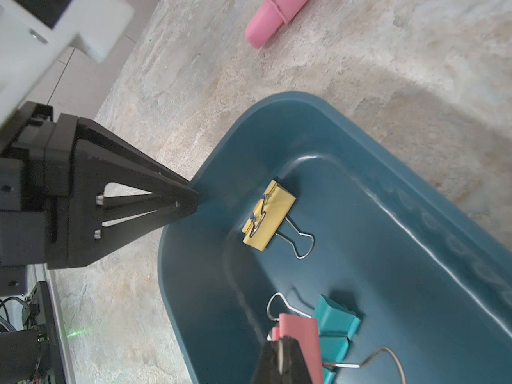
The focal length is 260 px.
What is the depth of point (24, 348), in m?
0.36
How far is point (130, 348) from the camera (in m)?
0.30
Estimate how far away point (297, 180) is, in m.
0.22
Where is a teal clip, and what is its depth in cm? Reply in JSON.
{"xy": [338, 321], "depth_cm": 17.0}
